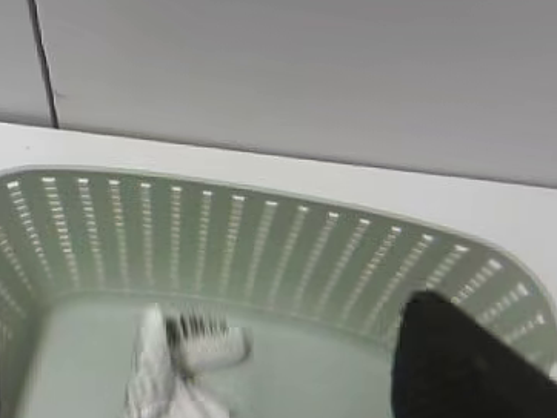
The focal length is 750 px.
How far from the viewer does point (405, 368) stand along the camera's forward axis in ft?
0.39

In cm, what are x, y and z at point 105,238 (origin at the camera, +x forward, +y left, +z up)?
(28.3, 6.6, -1.1)

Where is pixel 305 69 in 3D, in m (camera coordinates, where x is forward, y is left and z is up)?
(0.326, -0.011, 0.060)

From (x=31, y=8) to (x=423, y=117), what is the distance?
0.582 feet

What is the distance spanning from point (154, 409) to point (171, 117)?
149mm

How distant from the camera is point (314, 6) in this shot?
0.962ft

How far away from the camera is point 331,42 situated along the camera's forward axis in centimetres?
31.0

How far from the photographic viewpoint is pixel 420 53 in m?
0.31

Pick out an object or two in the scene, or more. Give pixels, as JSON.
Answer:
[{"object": "pale green plastic basket", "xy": [220, 243]}]

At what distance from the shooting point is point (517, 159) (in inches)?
14.60

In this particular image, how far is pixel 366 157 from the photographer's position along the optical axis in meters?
0.38

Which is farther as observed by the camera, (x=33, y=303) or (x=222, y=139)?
(x=222, y=139)

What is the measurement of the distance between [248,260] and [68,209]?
7.0cm

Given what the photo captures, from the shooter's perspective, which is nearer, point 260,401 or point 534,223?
point 260,401

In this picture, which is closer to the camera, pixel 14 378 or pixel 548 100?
pixel 14 378

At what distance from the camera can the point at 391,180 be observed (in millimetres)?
373

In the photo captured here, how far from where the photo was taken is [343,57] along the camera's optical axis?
31.8 centimetres

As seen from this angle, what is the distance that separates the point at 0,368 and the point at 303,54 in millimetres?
173
